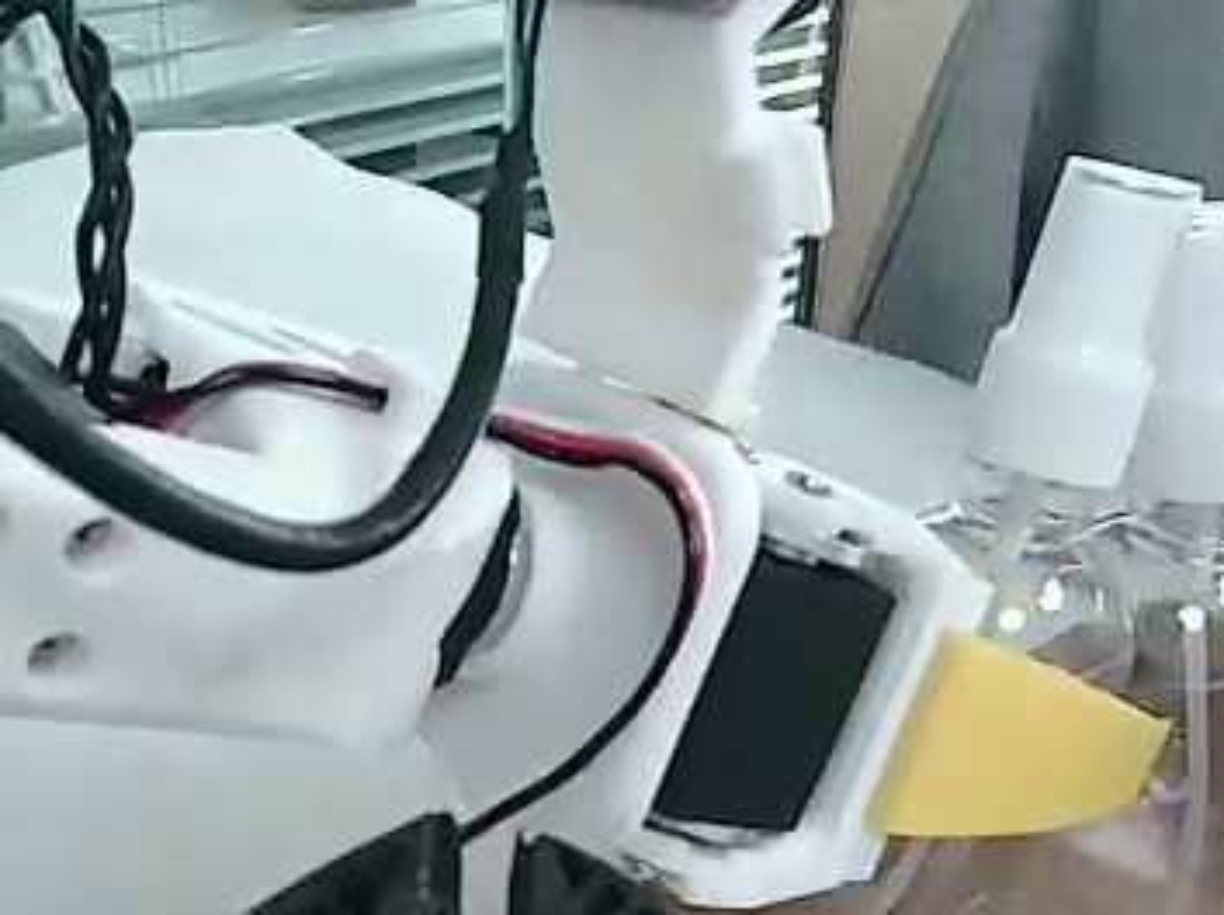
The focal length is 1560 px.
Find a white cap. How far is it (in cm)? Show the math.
Location: (1062, 386)
Edge pixels: (1040, 475), (1122, 167)
Apparent size = √((1122 - 1040)² + (475 - 167)²) = 319 px
Real size ≈ 4.3 cm
Distance = focal length · real size / apparent size = 1560 · 4.3 / 319 = 21.0 cm
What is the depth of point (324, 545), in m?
0.120
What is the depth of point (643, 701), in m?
0.151
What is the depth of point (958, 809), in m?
0.179
